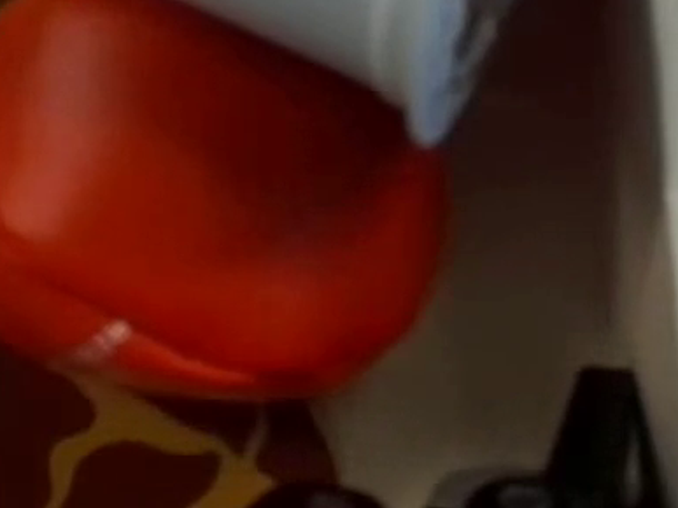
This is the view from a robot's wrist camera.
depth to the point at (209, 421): 19.4 cm
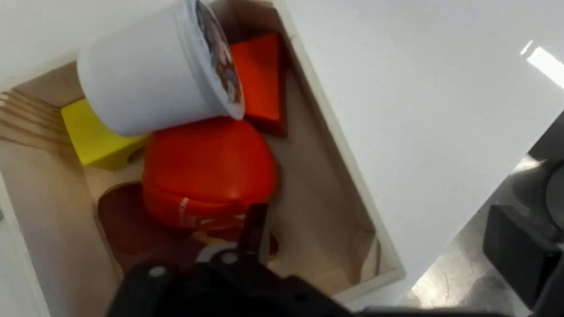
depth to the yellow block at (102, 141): 18.8 cm
